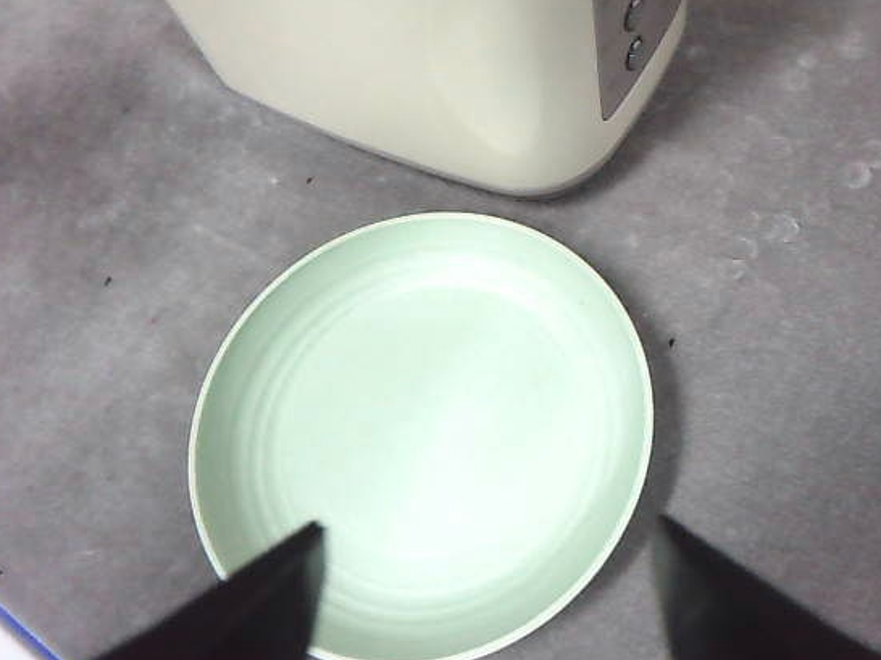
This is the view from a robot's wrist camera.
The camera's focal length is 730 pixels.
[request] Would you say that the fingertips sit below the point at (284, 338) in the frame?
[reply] yes
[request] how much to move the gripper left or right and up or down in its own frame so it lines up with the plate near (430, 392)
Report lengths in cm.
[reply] 3 cm to the left; 6 cm down
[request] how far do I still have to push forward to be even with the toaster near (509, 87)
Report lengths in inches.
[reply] 8 in
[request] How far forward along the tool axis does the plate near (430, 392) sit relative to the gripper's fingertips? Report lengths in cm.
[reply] 20 cm
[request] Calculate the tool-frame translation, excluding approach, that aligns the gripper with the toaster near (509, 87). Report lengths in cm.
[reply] 1 cm to the right; 7 cm up
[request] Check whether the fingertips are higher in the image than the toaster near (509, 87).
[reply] no
